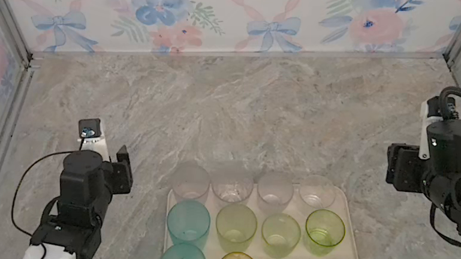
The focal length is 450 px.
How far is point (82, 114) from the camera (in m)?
1.126
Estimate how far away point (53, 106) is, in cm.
113.5
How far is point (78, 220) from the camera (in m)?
0.652
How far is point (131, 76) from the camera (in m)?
1.202
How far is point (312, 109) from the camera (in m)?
1.135
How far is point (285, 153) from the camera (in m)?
1.048
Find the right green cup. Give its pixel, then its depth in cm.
(325, 228), 90.6 cm
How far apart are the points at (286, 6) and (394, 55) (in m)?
0.364
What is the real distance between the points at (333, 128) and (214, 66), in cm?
35.8
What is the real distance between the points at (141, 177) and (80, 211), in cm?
35.4
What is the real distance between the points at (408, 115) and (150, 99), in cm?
65.2
